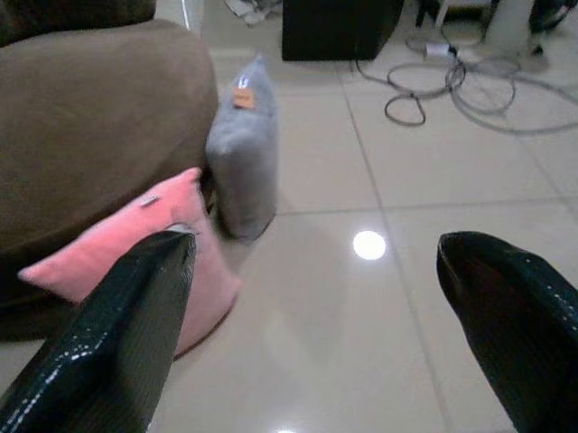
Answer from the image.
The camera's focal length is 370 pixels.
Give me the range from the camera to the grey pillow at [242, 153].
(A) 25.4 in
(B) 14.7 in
A
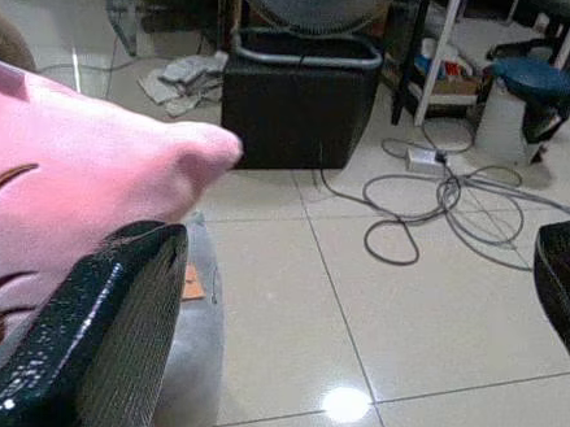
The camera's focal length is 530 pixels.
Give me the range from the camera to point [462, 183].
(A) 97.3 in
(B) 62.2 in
B
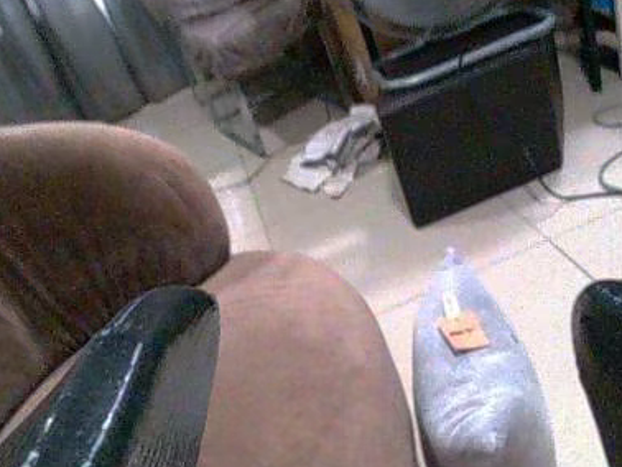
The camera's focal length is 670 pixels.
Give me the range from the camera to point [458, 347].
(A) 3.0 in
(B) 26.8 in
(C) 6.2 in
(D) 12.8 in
B
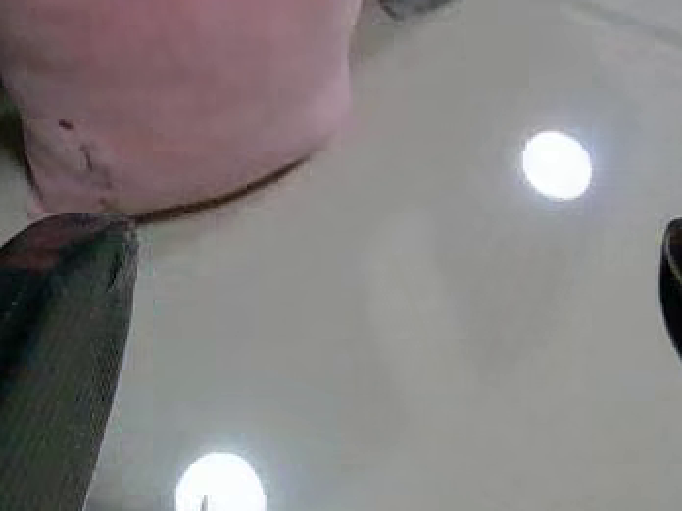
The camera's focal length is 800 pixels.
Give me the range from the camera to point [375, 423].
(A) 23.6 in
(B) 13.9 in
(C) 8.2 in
A
